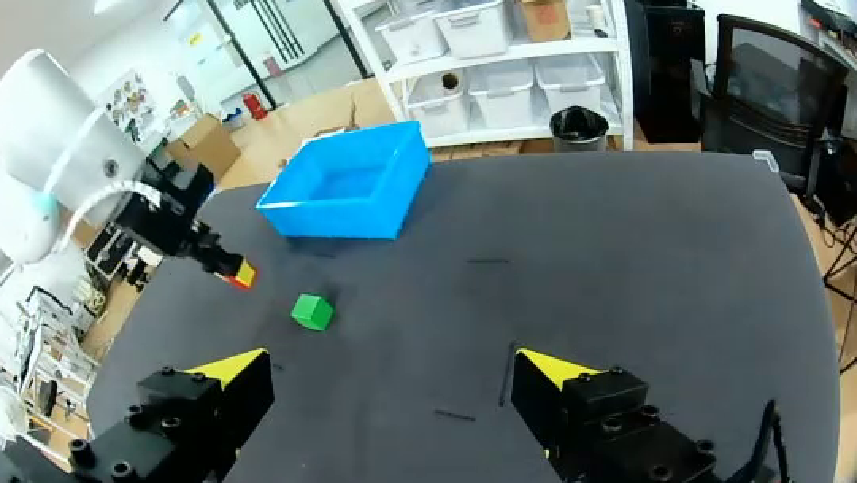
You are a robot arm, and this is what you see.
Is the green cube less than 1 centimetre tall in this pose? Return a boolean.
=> False
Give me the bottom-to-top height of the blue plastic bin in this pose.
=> About 7.2 centimetres
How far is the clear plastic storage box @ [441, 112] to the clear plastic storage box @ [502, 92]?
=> About 31.7 centimetres
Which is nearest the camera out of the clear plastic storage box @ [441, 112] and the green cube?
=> The green cube
